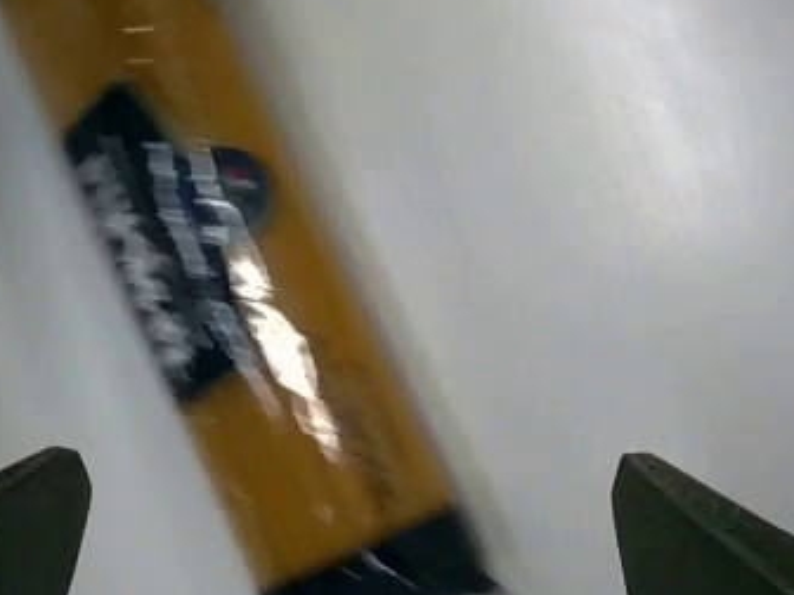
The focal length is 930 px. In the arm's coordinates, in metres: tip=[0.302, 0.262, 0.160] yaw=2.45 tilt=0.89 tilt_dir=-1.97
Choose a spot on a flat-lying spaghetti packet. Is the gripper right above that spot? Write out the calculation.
Flat-lying spaghetti packet: pixel (322, 463)
Going straight down, the gripper lands at: (526, 400)
Offset right in the picture ~ -0.056 m
Offset up in the picture ~ -0.019 m
Picture right, in the arm's axes = (cos(yaw), sin(yaw)) = (cos(2.45), sin(2.45)) = (-0.770, 0.638)
Picture up, in the arm's axes = (-sin(yaw), cos(yaw)) = (-0.638, -0.770)
Move = offset right * picture right + offset up * picture up = -0.056 * (-0.770, 0.638) + (-0.019) * (-0.638, -0.770) = (0.055, -0.021) m
New position = tip + move = (0.302, 0.262) + (0.055, -0.021) = (0.357, 0.241) m
Length of the move = sqrt(0.055**2 + (-0.021)**2) = 0.059 m
Lined up (within 0.02 m)? 0.059 >= 0.02, so no
